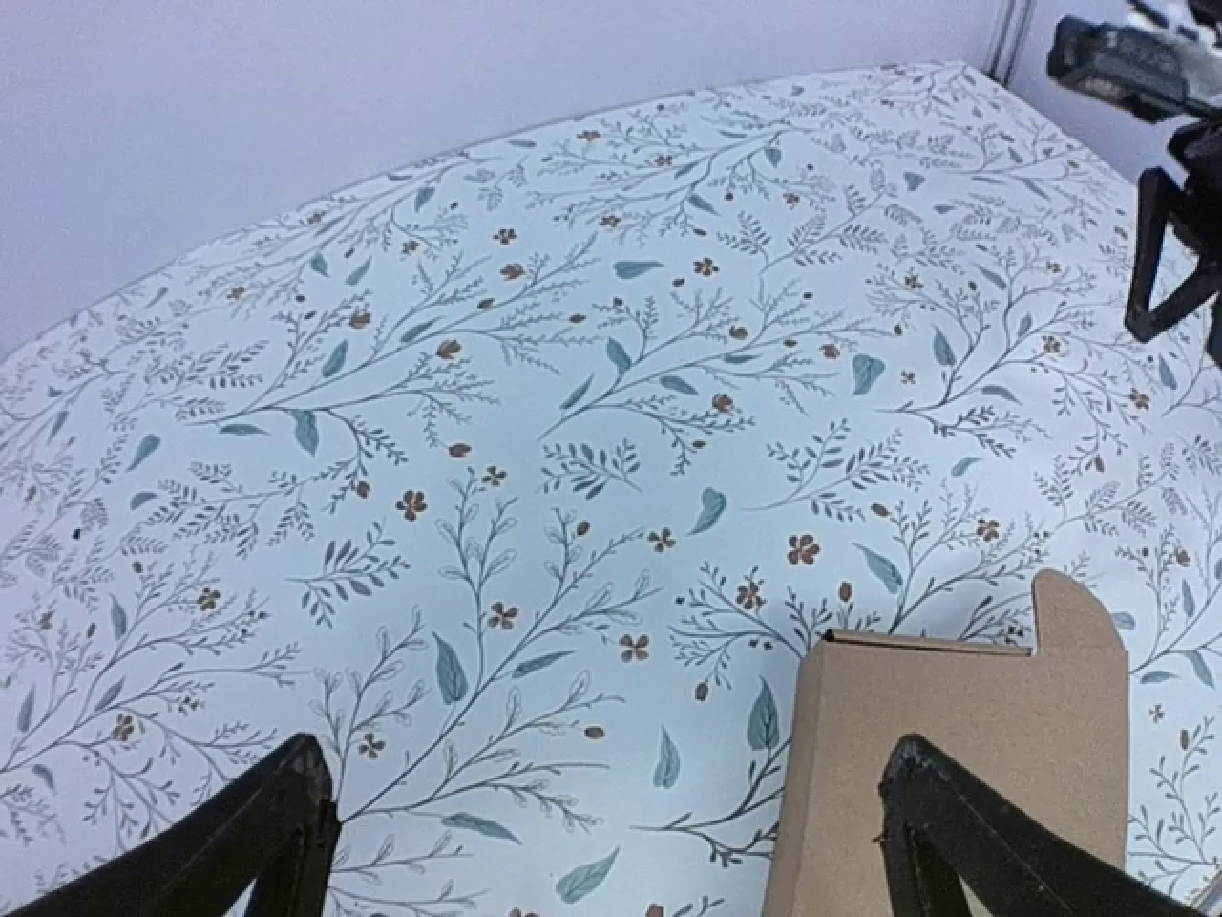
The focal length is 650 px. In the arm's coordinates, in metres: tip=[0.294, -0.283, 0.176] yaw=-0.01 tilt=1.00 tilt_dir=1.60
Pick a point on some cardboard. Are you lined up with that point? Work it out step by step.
Cardboard: pixel (1033, 721)
Spot straight below the gripper: (626, 807)
Offset right in the image: about 0.157 m
Offset up in the image: about 0.014 m
Image right, in the arm's axes = (cos(yaw), sin(yaw)) = (cos(-0.01), sin(-0.01)) = (1.000, -0.010)
Image up, in the arm's axes = (-sin(yaw), cos(yaw)) = (0.010, 1.000)
Move = offset right * image right + offset up * image up = 0.157 * (1.000, -0.010) + 0.014 * (0.010, 1.000) = (0.157, 0.012) m
New position = tip + move = (0.294, -0.283) + (0.157, 0.012) = (0.451, -0.271) m
Length of the move = sqrt(0.157^2 + 0.012^2) = 0.157 m
Lined up (within 0.02 m)? 0.157 >= 0.02, so no
